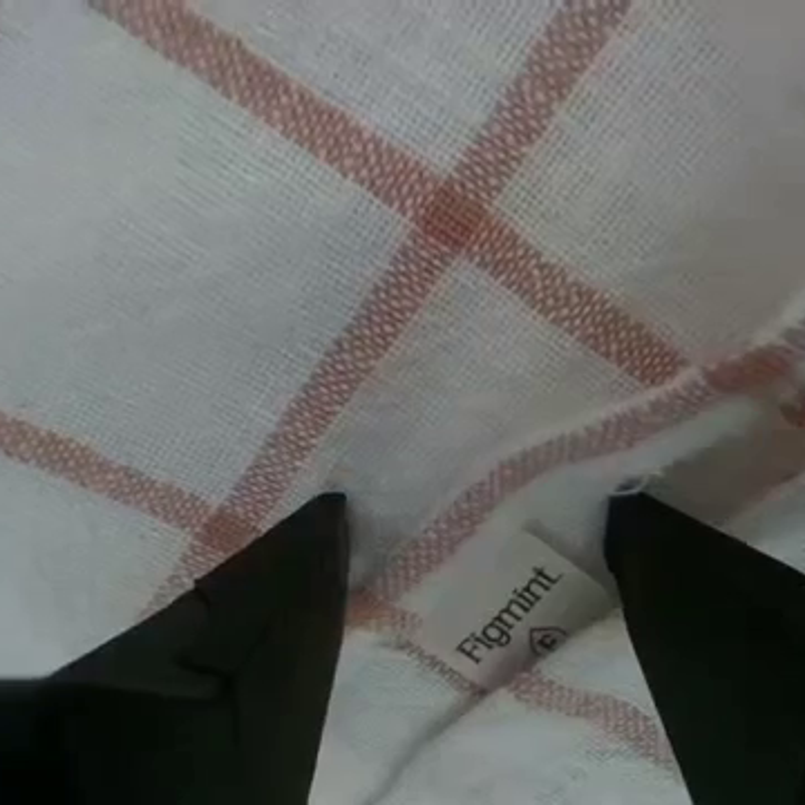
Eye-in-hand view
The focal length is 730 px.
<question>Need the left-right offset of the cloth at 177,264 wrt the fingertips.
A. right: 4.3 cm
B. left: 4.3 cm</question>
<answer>B. left: 4.3 cm</answer>
